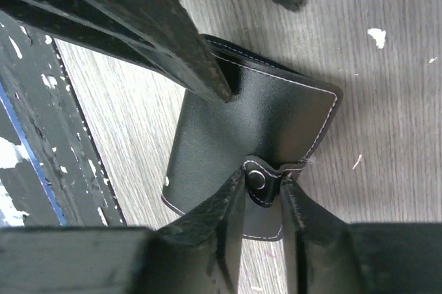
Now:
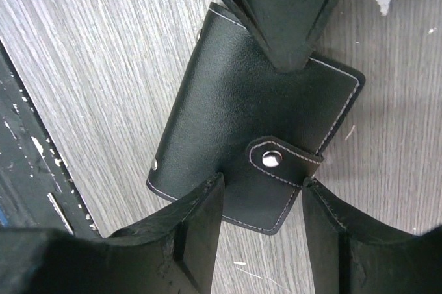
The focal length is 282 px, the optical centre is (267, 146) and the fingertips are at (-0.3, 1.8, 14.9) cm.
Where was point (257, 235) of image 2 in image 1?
[272, 262]
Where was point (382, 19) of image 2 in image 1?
[379, 52]
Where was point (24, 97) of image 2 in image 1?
[84, 127]
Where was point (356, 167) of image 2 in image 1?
[367, 197]
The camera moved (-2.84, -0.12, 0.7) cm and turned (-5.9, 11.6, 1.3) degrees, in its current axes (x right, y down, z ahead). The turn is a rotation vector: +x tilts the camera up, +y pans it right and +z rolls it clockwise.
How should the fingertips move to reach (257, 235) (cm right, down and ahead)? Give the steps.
Same point in image 1: (272, 262)
Lens distortion: small
Without the rotation = (272, 262) rotated by (5.9, -11.6, -1.3) degrees = (217, 231)
Shift in x = 217 − 257 = -40 px
Pixels from centre = 217 − 267 = -50 px
Depth = (focal length × move right − pixels from centre × move ahead) / shift = (282 × (-2.84) − (-50) × 0.7) / (-40) = (-800.88 − (-35)) / (-40) = -765.88 / (-40) = 19.1 cm
Right of the camera = (x − centre x) × depth / focal length = (257 − 267) × 19.1 / 282 = -0.7 cm
Down from the camera = (y − centre y) × depth / focal length = (235 − 146) × 19.1 / 282 = 6.0 cm
From the fingertips = (right, down, depth) − fingertips = (-0.7, 6.0, 19.1) − (-0.3, 1.8, 14.9) = (-0.4, 4.2, 4.2) cm
If I closed now, would that point be between the fingertips? no
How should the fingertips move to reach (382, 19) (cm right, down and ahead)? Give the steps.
Same point in image 1: (379, 52)
Lens distortion: small
Without the rotation = (379, 52) rotated by (5.9, -11.6, -1.3) degrees = (318, 23)
Shift in x = 318 − 382 = -64 px
Pixels from centre = 318 − 267 = 51 px
Depth = (focal length × move right − pixels from centre × move ahead) / shift = (282 × (-2.84) − 51 × 0.7) / (-64) = (-800.88 − 35.7) / (-64) = -836.58 / (-64) = 13.1 cm
Right of the camera = (x − centre x) × depth / focal length = (382 − 267) × 13.1 / 282 = 5.3 cm
Down from the camera = (y − centre y) × depth / focal length = (19 − 146) × 13.1 / 282 = -5.9 cm
From the fingertips = (right, down, depth) − fingertips = (5.3, -5.9, 13.1) − (-0.3, 1.8, 14.9) = (5.6, -7.7, -1.8) cm
If I closed now, would that point be between the fingertips? no
